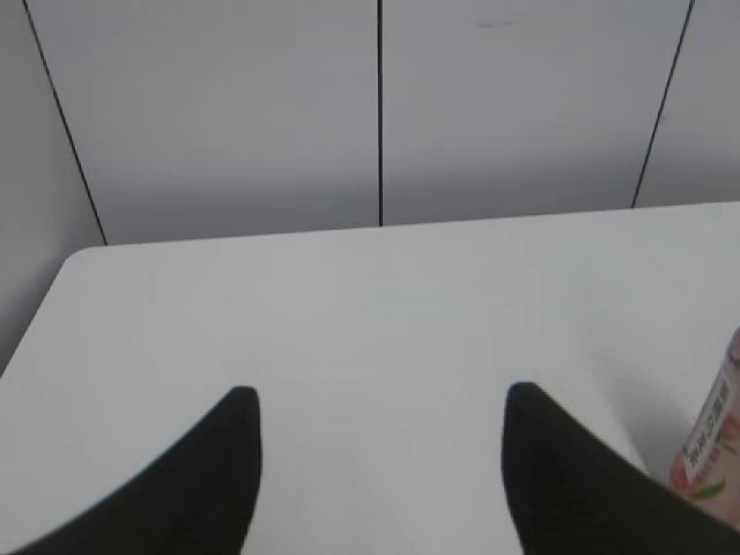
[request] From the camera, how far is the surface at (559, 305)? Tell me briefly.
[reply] It's 63.4 centimeters away.
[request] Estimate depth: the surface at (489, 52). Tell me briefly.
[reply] It's about 75.0 centimeters away.
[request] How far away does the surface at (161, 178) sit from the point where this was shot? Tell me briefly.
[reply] About 80.9 centimeters from the camera.
